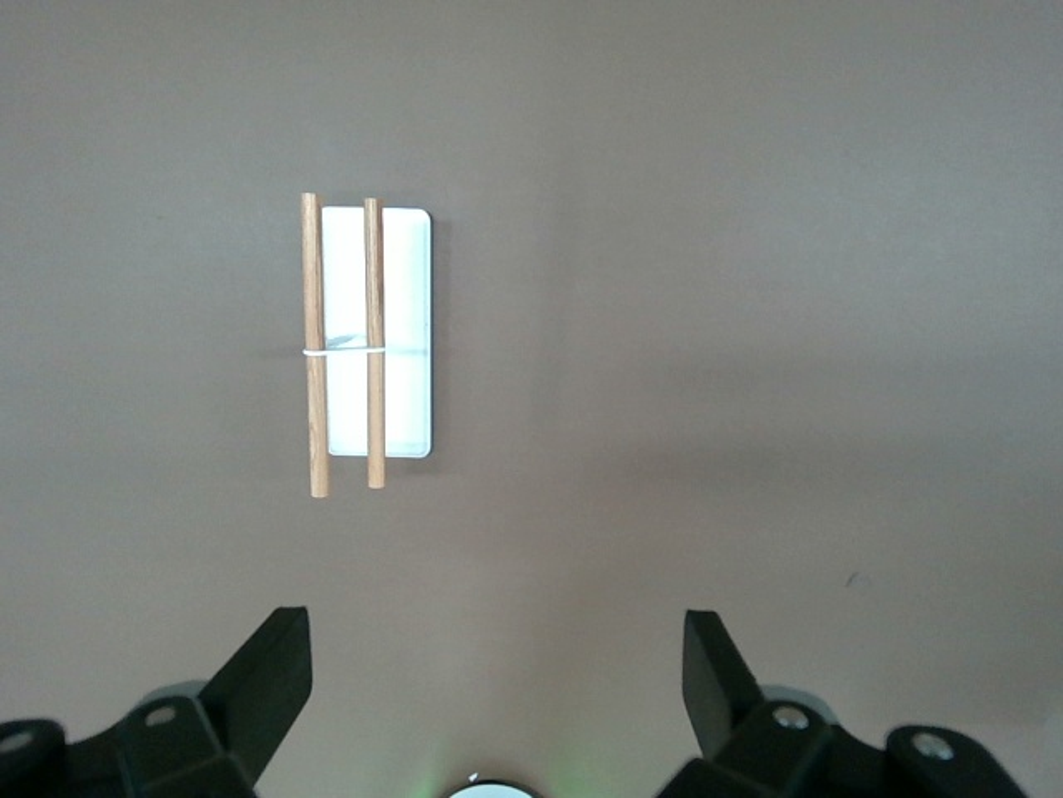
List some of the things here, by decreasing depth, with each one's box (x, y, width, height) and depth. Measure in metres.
1. white rectangular plate: [322, 206, 110, 251], 0.607 m
2. wooden stick: [301, 193, 28, 304], 0.552 m
3. wooden stick: [364, 198, 21, 291], 0.522 m

